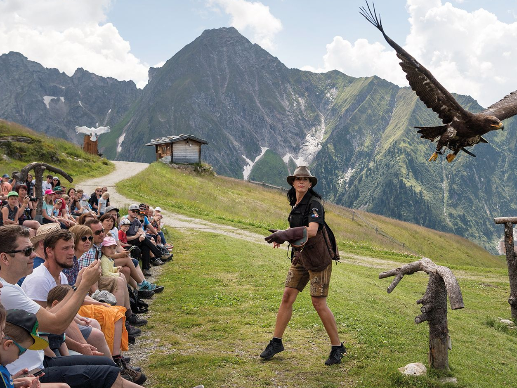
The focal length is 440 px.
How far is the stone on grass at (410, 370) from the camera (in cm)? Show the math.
Opposite edges: (397, 369), (427, 369)
True size ≈ 35.2 cm
Size in the image = 427 - 397 = 30 px
Depth = focal length × true size / size in the image = 440 × 35.2 / 30 = 516.3 cm
